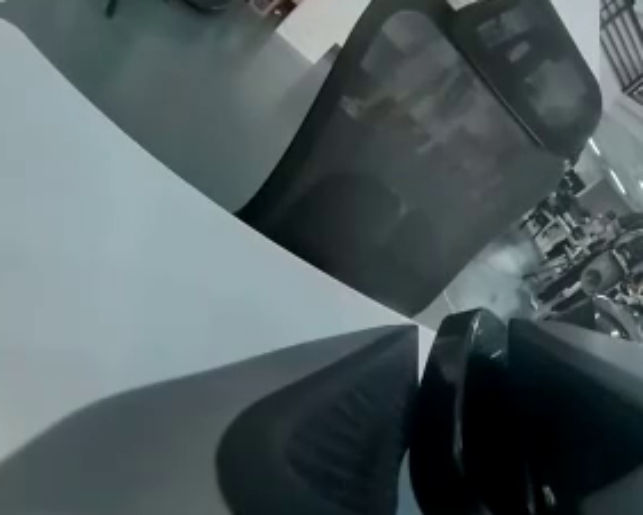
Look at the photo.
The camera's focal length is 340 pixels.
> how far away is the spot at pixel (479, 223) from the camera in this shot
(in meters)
Depth: 0.645 m.
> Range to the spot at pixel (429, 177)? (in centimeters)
56.6 cm.
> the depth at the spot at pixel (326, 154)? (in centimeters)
52.2 cm from the camera.
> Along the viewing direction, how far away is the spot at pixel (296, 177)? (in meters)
It's 0.543 m away.
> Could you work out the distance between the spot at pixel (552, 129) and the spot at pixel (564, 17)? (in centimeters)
About 348.3 cm, straight-line.
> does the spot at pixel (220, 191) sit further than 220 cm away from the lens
Nope.
